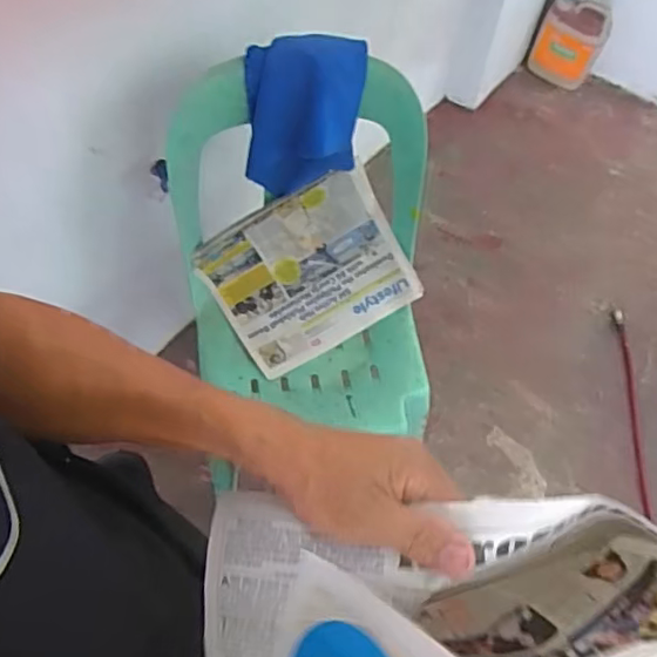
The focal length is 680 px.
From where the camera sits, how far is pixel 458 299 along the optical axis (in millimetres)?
1684

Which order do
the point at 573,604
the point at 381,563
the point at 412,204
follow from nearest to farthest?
the point at 381,563 → the point at 573,604 → the point at 412,204

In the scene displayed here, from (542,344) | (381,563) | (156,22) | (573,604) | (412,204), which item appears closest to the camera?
(381,563)

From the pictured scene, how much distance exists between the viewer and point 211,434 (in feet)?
1.383

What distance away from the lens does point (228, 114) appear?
39.74 inches

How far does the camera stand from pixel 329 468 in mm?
391

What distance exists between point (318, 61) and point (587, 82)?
56.26 inches

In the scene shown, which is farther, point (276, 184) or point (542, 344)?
point (542, 344)

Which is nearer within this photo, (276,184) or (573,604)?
(573,604)

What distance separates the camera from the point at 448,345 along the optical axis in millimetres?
1643

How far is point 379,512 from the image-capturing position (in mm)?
375

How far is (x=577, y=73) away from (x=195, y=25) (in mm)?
1358

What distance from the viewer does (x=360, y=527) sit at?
37.6cm

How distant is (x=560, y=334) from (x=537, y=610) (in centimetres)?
129.8

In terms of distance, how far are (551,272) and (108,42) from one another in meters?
1.219

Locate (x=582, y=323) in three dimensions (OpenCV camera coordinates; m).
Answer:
(0.640, -0.013, 1.710)

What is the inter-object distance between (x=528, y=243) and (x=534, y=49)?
62.3 cm

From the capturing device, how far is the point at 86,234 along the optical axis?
1115mm

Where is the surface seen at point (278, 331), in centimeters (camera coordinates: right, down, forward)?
(-8.9, 0.5, 121.4)

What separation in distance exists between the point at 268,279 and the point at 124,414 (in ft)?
2.669

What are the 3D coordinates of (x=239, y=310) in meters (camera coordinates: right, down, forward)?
(-0.159, -0.033, 1.219)

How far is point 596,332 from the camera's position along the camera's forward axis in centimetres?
170.4
